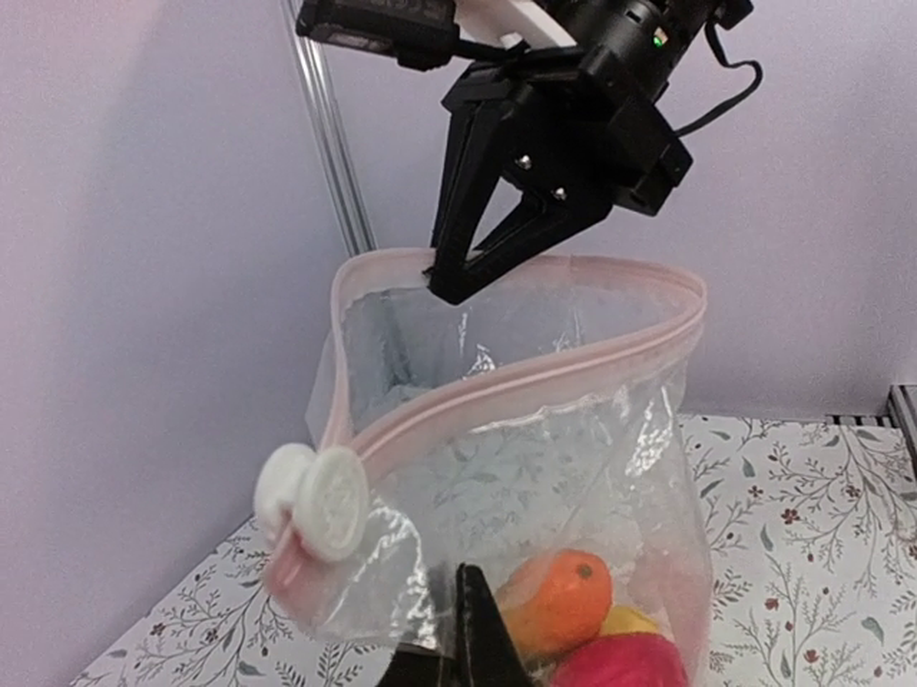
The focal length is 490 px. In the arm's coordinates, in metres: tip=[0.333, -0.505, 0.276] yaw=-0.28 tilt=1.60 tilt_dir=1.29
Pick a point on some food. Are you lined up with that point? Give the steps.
Food: pixel (641, 659)
Where the gripper would land if lowered vertically: below the picture
Gap right in the picture ≈ 0.058 m
Gap up in the picture ≈ 0.044 m
Picture right, in the arm's axes = (cos(yaw), sin(yaw)) = (cos(-0.28), sin(-0.28)) = (0.961, -0.276)
Picture up, in the arm's axes = (-sin(yaw), cos(yaw)) = (0.276, 0.961)
Move = gap right × picture right + gap up × picture up = 0.058 × (0.961, -0.276) + 0.044 × (0.276, 0.961) = (0.068, 0.026) m
New position = tip + move = (0.333, -0.505) + (0.068, 0.026) = (0.401, -0.479) m
Distance to move = √(0.068² + 0.026²) = 0.073 m
Lined up (within 0.02 m)? 0.073 ≥ 0.02, so no
